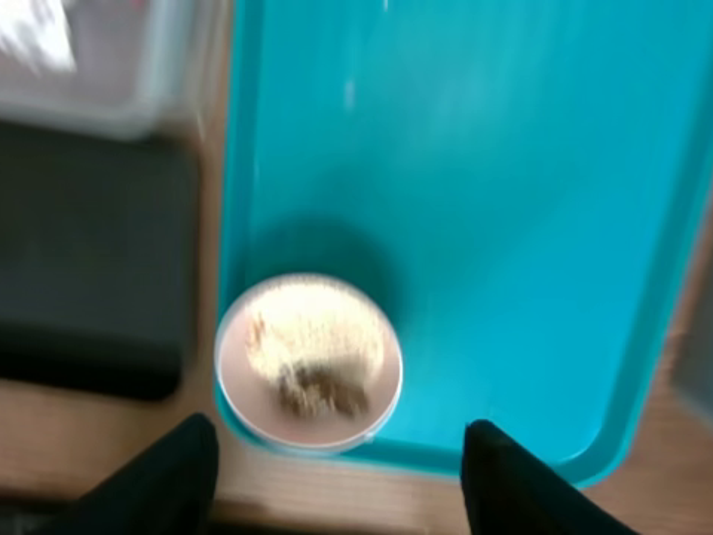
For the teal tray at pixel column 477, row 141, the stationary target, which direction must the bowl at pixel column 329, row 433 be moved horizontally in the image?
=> Right.
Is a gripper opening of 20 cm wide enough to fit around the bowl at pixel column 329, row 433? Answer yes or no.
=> Yes.
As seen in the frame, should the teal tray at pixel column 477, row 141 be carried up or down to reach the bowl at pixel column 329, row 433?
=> Down.
